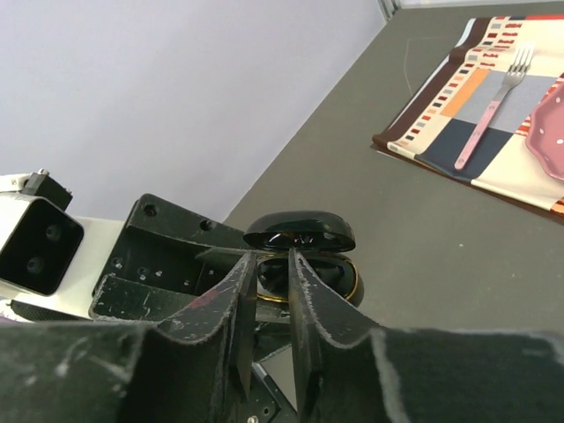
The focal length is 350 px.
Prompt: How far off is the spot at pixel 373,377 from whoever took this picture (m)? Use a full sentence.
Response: The distance between the lens and the spot at pixel 373,377 is 0.033 m.

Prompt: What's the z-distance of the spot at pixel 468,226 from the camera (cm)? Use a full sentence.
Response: The spot at pixel 468,226 appears at a camera distance of 42.2 cm.

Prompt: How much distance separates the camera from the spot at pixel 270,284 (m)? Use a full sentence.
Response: In camera coordinates, the spot at pixel 270,284 has a depth of 0.161 m.

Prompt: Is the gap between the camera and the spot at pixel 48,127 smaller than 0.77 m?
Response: Yes

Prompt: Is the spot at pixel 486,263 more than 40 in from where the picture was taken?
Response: No

